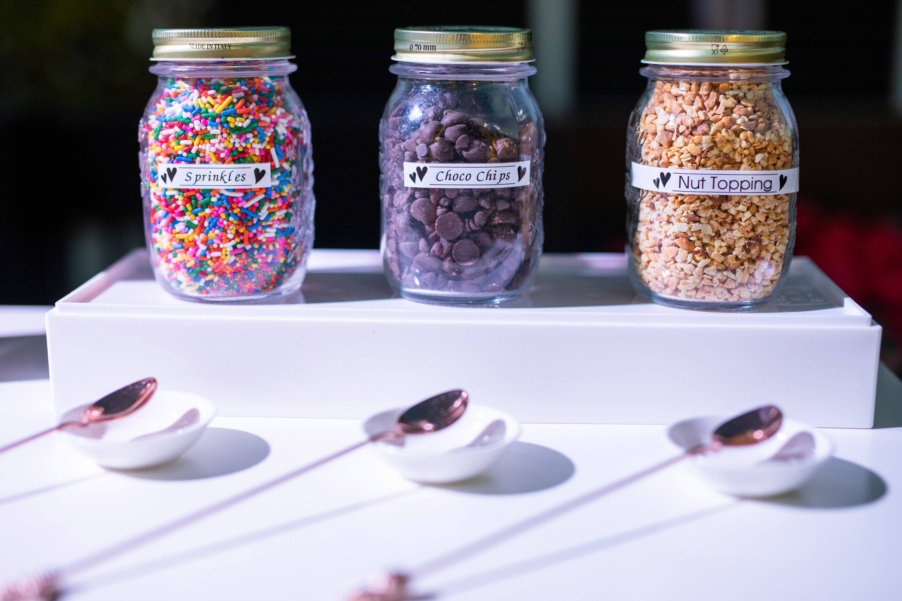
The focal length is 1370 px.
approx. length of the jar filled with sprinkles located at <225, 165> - 13.0 cm
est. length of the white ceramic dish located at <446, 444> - 6.2 cm
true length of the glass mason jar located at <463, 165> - 13.2 cm
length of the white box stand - 39.7 cm
